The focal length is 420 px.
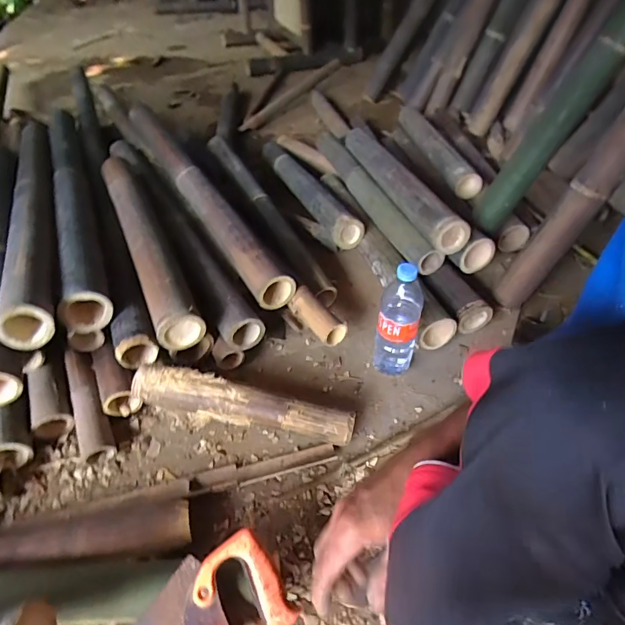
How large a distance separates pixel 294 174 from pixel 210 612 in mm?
981

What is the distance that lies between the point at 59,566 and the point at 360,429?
1.459 ft

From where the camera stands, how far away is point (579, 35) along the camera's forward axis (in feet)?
3.26

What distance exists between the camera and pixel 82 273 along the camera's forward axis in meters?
0.69

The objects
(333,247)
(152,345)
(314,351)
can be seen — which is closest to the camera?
(152,345)

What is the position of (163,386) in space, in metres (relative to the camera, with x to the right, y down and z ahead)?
(-0.231, 0.115, 0.654)

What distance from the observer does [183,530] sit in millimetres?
549

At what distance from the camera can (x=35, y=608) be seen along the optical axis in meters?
0.40

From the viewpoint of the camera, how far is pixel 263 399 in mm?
658

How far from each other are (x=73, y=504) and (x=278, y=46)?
2.46 meters

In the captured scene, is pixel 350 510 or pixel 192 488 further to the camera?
pixel 192 488

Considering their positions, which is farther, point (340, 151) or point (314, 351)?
point (340, 151)

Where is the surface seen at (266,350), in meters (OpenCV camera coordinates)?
(-0.089, 0.074, 0.820)

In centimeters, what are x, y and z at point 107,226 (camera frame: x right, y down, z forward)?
(-43.1, -17.9, 88.8)

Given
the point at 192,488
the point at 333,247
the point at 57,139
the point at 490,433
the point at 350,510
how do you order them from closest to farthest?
1. the point at 490,433
2. the point at 350,510
3. the point at 192,488
4. the point at 333,247
5. the point at 57,139

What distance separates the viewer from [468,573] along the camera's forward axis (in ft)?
0.91

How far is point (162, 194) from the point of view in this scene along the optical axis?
3.375 feet

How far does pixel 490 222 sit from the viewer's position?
866 millimetres

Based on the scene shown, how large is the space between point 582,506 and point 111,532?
1.779ft

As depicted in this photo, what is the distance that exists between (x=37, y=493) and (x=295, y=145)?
3.554 feet

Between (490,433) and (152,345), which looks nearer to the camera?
(490,433)

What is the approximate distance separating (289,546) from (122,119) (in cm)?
139.3

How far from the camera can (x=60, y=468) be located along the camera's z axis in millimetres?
653
